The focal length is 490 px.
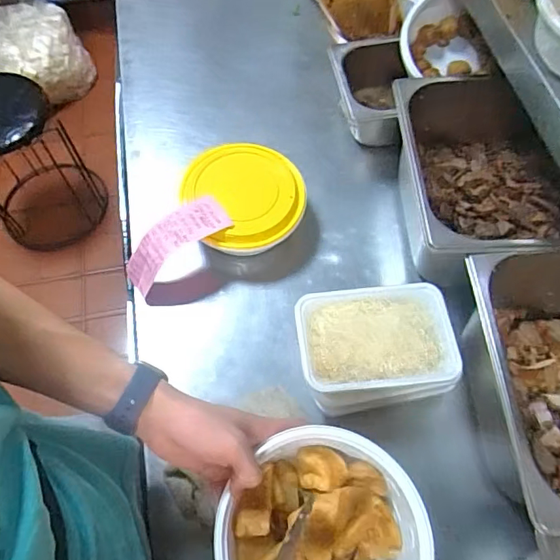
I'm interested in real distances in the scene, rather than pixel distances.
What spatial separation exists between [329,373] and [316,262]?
19.1cm

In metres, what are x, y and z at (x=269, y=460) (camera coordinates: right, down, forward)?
(-0.011, 0.161, 0.440)

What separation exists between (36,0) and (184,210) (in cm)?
157.4

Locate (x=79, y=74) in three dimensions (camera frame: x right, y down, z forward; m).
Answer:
(-0.768, -0.785, 1.803)

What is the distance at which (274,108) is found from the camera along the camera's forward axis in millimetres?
819

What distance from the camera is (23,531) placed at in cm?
28.7

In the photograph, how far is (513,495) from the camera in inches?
21.90

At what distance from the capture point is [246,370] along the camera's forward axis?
609mm

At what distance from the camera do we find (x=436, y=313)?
1.844 feet

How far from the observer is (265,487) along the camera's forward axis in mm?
423

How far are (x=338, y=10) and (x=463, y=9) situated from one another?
0.623ft

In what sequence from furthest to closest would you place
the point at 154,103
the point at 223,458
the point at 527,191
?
the point at 154,103 > the point at 527,191 > the point at 223,458

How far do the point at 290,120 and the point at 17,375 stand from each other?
0.595 m

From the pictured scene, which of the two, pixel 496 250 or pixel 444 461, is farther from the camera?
pixel 444 461

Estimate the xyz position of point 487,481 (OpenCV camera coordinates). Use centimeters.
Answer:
(23.2, 22.7, 57.0)

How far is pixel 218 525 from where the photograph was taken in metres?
0.410

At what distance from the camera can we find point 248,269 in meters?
0.682

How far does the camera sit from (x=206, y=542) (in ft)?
1.700

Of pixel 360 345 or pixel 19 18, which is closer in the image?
pixel 360 345

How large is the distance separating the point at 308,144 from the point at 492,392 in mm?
445

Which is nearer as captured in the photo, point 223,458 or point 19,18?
point 223,458

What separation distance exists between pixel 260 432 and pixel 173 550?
209 mm

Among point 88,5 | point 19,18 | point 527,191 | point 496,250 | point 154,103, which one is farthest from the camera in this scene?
point 88,5
